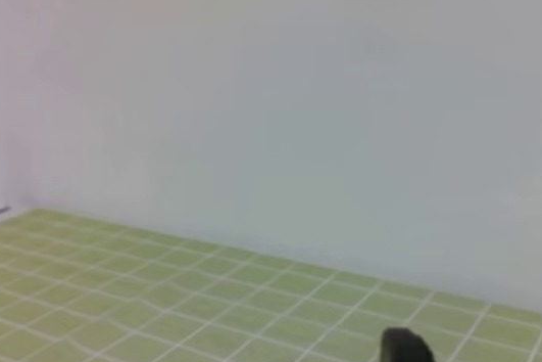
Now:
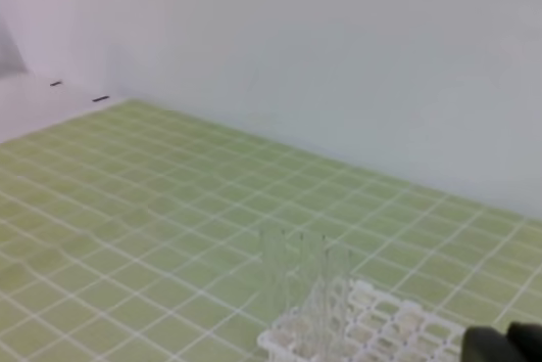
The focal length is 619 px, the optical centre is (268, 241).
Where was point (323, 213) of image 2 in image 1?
[308, 348]
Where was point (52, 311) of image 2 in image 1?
out of view
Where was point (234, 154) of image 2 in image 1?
[170, 269]
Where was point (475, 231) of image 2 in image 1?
out of view
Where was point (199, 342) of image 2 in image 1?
out of view
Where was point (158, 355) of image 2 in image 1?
out of view
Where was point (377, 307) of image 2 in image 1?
out of view
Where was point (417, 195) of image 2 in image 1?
[441, 308]
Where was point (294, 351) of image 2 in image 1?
out of view
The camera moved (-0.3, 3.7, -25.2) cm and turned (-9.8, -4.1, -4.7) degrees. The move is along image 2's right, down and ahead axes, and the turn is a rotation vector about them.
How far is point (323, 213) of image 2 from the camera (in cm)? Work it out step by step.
Match in image 1: (308, 348)
Lens distortion: small
With the camera's turn undone = (308, 348) rotated by (9.8, 4.1, 4.7) degrees = (347, 246)
Disparity in y = 246 - 213 = 33 px
Pixels from centre = 246 - 241 = 5 px
Depth = (focal length * move down - pixels from centre * move ahead) / disparity = (619 * 3.7 - 5 * (-25.2)) / 33 = (2290.3 - (-126)) / 33 = 2416.3 / 33 = 73.2 cm
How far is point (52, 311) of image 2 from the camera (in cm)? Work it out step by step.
Match in image 1: out of view, so can't triangulate
Depth ~ 56.8 cm
